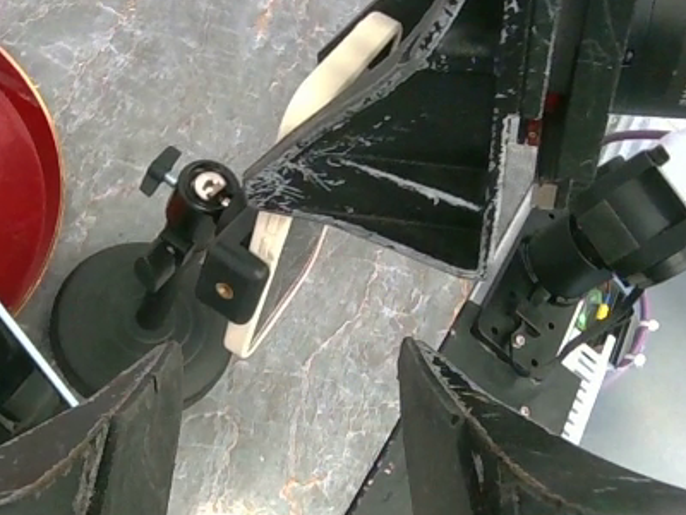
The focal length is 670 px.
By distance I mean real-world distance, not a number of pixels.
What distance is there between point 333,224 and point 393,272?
1.033 ft

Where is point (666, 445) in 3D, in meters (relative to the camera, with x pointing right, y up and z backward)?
(0.260, -0.152, -0.554)

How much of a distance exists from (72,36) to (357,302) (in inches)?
11.33

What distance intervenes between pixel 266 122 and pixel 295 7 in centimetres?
13.6

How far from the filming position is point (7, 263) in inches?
15.46

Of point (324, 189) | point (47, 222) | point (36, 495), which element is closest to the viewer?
point (36, 495)

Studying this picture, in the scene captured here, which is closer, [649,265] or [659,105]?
[659,105]

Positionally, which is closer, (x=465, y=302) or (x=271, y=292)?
(x=271, y=292)

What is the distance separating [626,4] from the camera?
0.149 m

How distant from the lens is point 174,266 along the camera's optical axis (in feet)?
1.035

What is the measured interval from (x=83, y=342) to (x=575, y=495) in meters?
0.358

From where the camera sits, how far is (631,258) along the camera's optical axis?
18.25 inches

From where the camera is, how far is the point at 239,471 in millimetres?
403

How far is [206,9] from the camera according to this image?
1.813ft

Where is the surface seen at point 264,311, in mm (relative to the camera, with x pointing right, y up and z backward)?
(-33, -23, -280)

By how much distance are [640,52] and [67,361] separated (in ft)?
1.078

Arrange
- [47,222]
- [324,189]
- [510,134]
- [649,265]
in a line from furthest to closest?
[649,265], [47,222], [324,189], [510,134]

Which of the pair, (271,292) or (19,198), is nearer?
(271,292)

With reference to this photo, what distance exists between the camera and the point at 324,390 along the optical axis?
0.450 meters

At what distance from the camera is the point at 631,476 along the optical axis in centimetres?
8.0

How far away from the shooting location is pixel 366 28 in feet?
0.760

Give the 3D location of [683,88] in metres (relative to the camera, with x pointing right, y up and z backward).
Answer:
(0.084, 0.042, -0.173)

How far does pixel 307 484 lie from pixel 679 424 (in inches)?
13.29
